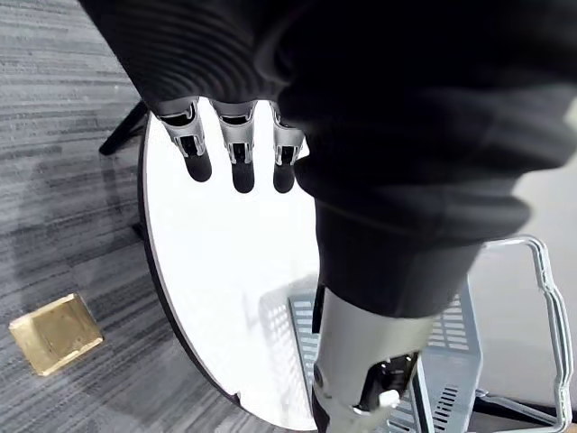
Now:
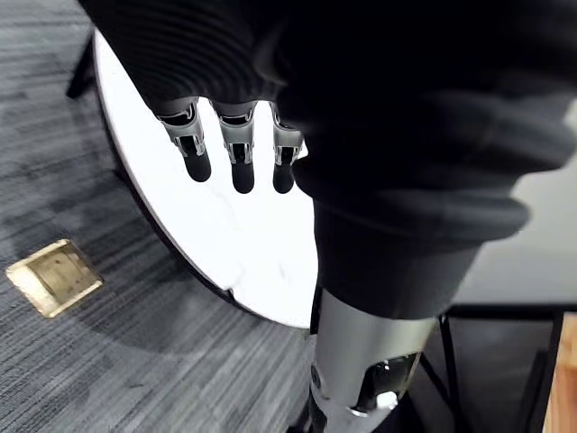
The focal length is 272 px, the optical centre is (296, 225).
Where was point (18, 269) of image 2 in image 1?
[22, 323]
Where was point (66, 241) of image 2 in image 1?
[74, 295]
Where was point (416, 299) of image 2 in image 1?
on the gripper
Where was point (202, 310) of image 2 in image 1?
[197, 373]
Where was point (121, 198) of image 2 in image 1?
[136, 254]
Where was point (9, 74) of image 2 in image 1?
[48, 129]
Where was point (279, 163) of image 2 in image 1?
on the gripper
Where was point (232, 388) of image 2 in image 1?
out of view
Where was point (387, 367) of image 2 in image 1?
on the gripper
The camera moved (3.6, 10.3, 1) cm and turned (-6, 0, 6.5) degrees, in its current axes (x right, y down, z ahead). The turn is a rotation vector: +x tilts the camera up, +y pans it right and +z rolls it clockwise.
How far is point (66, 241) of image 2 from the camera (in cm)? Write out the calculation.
In image 1: (74, 295)
Lens distortion: small
With the camera's turn undone = (74, 295) rotated by (6, 0, -6.5) degrees = (87, 289)
Disparity in y = 289 - 241 = 48 px
Pixels from centre = 289 - 225 = 64 px
Depth = (focal length × move down - pixels from centre × move ahead) / disparity = (272 × 10.3 - 64 × 1) / 48 = (2801.6 - 64) / 48 = 2737.6 / 48 = 57.0 cm
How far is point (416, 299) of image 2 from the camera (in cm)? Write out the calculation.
In image 1: it moves with the camera, so can't triangulate
Estimated depth ≈ 6.1 cm
